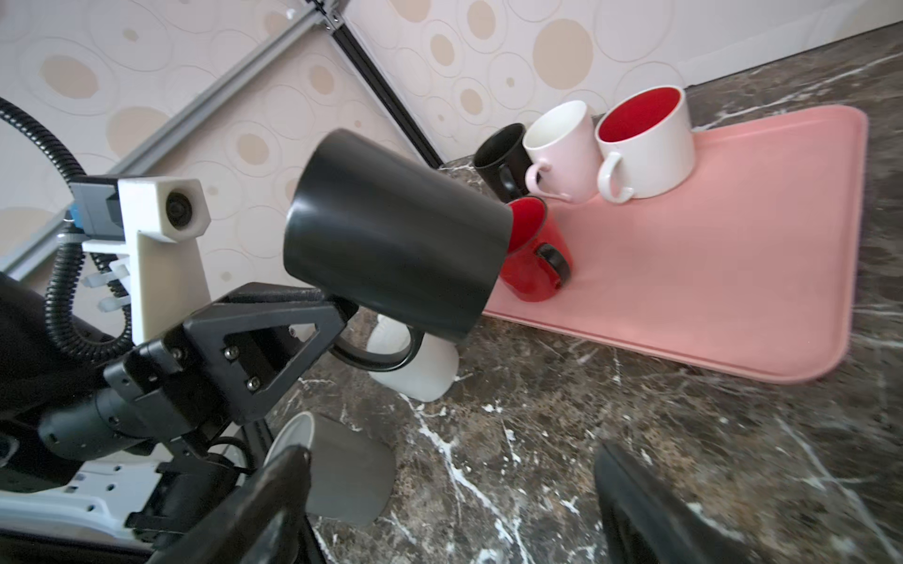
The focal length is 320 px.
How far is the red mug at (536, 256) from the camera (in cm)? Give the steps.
Physical size ≈ 10.7 cm
Edge pixels: (533, 301), (542, 200)
Size in the image = sqrt((542 - 533)^2 + (301 - 200)^2) = 101 px
Depth = focal length * physical size / size in the image = 320 * 10.7 / 101 = 33.9 cm
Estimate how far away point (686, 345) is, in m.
0.26
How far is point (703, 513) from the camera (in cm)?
19.9
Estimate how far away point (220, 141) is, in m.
0.62
